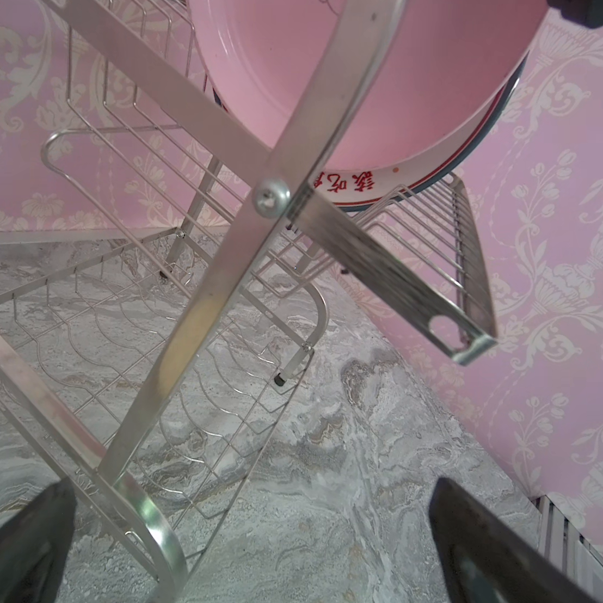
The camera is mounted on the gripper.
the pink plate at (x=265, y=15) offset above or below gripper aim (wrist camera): Up: 13.0 cm.
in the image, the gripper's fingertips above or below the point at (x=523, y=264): Below.
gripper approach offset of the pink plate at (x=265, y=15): 22.4 cm.
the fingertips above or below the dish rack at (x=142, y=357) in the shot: Below.
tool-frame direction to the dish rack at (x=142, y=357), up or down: Down.
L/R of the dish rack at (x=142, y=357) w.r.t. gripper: Left.
